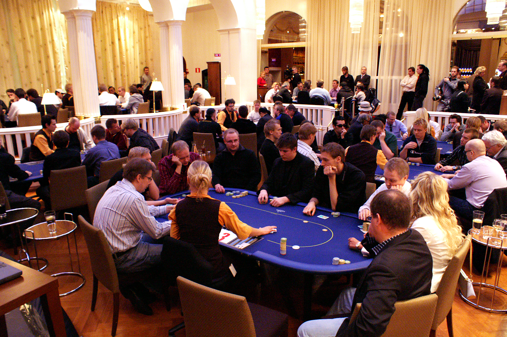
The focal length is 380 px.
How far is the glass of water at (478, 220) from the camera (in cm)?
321.3
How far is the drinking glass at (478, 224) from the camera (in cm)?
321.3
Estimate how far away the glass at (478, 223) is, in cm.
321.3
